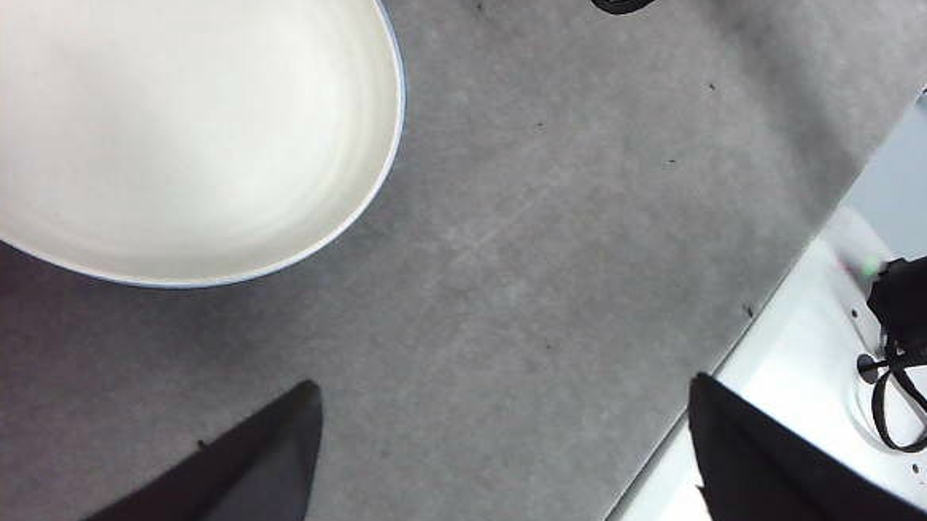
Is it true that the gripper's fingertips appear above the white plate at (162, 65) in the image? no
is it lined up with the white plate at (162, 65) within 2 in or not no
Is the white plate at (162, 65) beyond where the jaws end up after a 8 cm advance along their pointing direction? yes
